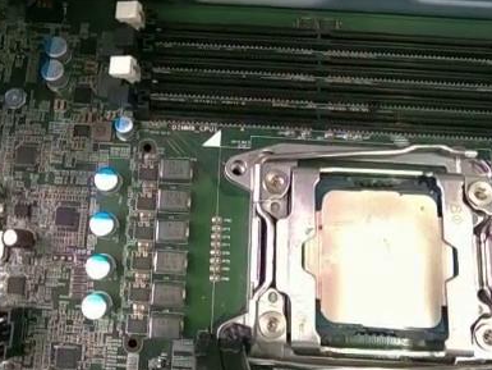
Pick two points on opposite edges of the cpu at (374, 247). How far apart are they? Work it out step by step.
Real size ≈ 4.4 cm
Endpoints: (372, 327), (376, 190)
Size in pixels = sqrt((376 - 372)^2 + (327 - 190)^2) = 137 px
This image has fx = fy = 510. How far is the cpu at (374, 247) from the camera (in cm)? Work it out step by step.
Depth = focal length * real size / size in pixels = 510 * 4.4 / 137 = 16.4 cm
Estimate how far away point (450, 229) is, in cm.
16.8
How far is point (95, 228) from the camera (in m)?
0.167
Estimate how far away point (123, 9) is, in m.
0.174
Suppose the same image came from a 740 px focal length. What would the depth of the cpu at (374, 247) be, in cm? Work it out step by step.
Depth = focal length * real size / size in pixels = 740 * 4.4 / 137 = 23.8 cm
